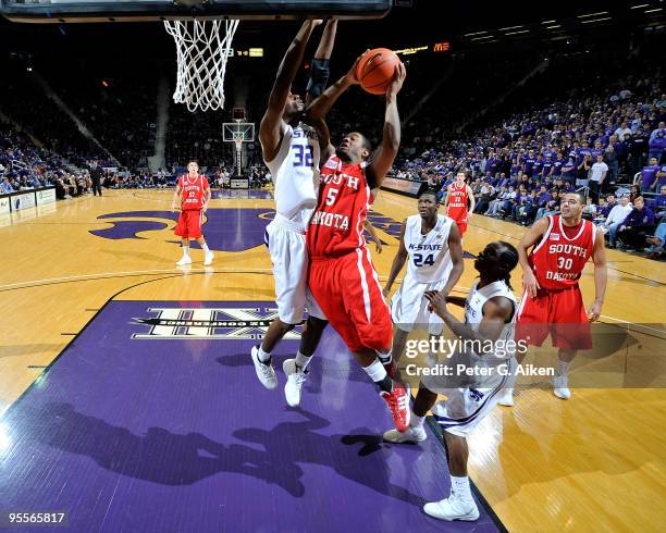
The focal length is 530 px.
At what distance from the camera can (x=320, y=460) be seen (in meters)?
3.23

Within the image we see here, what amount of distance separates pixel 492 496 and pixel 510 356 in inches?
33.8

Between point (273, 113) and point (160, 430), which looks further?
point (160, 430)

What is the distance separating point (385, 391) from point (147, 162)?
30.9 metres

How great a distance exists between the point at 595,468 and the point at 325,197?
2.39 meters

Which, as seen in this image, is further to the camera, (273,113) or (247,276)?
(247,276)

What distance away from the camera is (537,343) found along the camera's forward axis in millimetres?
4246

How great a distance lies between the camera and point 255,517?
269 centimetres

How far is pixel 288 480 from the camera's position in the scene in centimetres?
303

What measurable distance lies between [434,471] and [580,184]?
541 inches

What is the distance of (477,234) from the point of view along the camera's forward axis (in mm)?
13133

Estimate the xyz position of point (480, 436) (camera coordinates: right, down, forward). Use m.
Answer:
(1.03, 1.19, 3.67)

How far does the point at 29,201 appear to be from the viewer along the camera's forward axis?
16188mm

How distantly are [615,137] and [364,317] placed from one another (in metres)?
14.5

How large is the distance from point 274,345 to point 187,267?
17.3ft

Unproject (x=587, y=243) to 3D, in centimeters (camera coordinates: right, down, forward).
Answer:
(198, -18, 410)

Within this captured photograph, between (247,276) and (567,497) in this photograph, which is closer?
(567,497)

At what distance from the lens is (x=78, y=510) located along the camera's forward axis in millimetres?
2691

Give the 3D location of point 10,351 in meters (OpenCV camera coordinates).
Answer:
(-2.95, 0.78, 4.82)

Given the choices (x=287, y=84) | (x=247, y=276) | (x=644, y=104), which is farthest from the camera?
(x=644, y=104)

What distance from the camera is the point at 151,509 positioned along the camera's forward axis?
272cm

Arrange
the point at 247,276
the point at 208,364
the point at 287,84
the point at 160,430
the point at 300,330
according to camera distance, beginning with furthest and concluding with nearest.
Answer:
1. the point at 247,276
2. the point at 300,330
3. the point at 208,364
4. the point at 160,430
5. the point at 287,84

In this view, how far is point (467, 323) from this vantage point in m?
2.85
